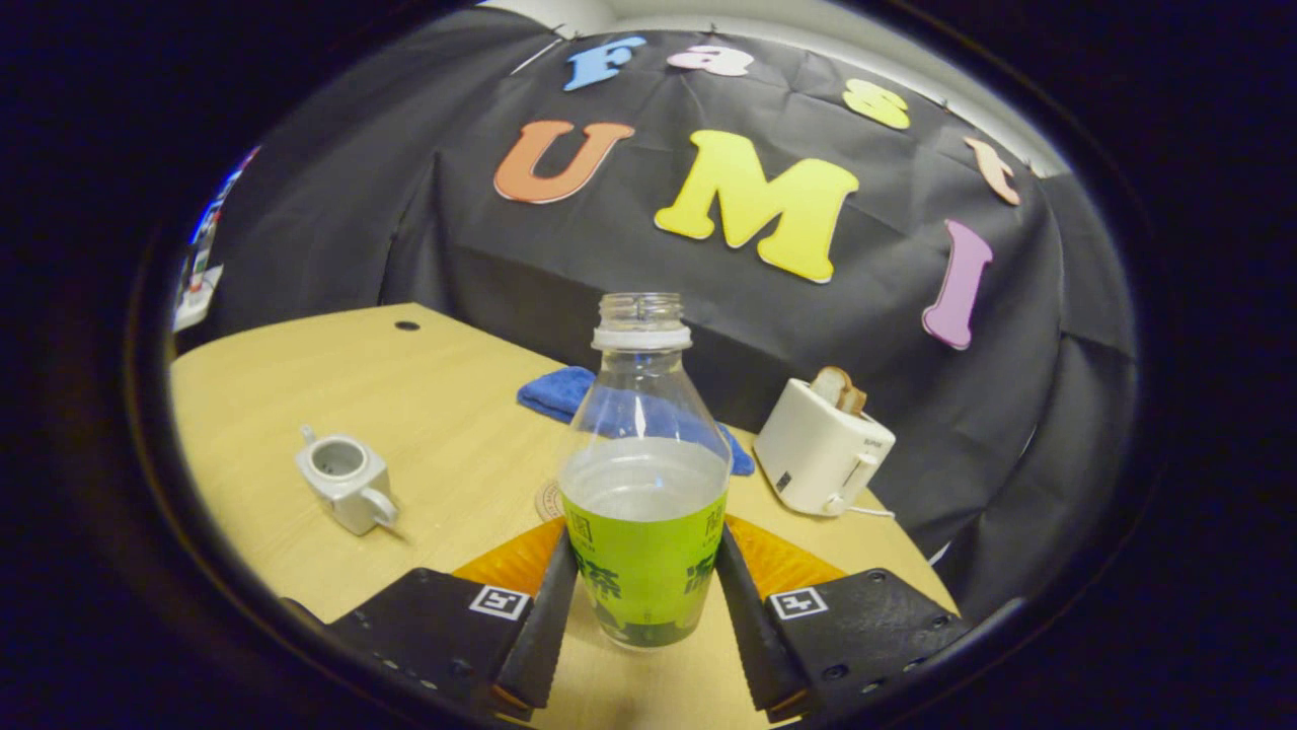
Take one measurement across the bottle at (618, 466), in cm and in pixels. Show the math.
Physical size: about 5.5 cm
Edges: (560, 458), (727, 481)
Size in the image = sqrt((727 - 560)^2 + (481 - 458)^2) = 169 px
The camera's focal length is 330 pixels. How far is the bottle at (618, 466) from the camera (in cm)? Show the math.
Depth = focal length * physical size / size in the image = 330 * 5.5 / 169 = 10.7 cm
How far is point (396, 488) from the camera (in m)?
0.209
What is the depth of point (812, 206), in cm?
48.7
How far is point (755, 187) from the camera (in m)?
0.515
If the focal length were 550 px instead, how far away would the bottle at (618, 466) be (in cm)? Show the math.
Depth = focal length * physical size / size in the image = 550 * 5.5 / 169 = 17.9 cm
